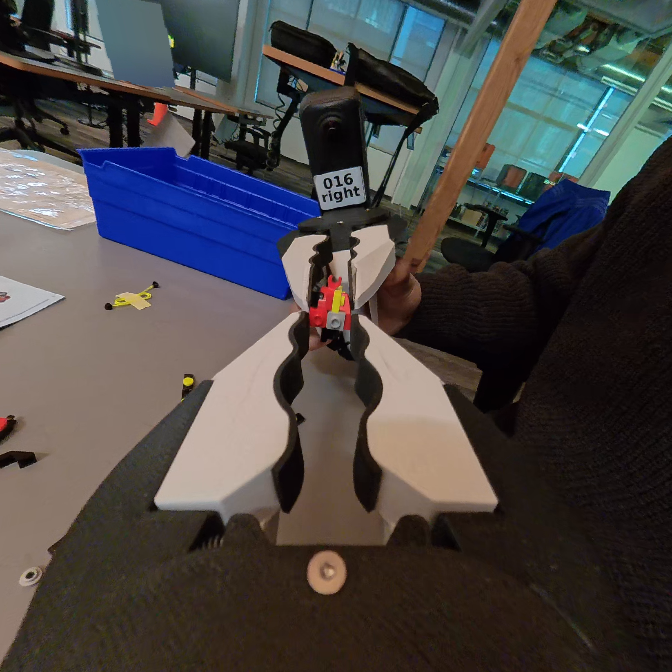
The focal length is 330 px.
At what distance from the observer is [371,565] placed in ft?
0.162

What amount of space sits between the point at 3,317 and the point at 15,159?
1.592 ft

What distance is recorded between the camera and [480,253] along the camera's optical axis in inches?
89.05

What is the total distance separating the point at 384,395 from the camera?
90 mm

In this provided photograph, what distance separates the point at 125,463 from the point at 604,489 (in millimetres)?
245

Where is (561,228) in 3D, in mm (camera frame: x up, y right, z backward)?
(585, 1242, -1841)

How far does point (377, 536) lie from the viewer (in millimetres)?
225

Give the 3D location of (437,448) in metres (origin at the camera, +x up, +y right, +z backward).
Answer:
(-0.026, 0.023, -0.074)

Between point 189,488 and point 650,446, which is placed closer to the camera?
point 189,488

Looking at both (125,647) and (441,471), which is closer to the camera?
(125,647)

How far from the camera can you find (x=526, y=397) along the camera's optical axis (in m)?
0.281

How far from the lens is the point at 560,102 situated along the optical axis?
197.85 inches

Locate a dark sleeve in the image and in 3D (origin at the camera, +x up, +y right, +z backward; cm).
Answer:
[619,381], at (-3.0, 18.4, -21.3)

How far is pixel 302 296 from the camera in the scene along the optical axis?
0.533 feet

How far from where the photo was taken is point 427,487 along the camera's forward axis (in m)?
0.065

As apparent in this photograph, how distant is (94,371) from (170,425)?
0.242 metres

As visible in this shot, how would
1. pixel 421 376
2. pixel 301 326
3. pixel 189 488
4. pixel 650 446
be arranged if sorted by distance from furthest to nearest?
pixel 650 446, pixel 301 326, pixel 421 376, pixel 189 488

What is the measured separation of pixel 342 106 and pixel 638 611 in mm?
327
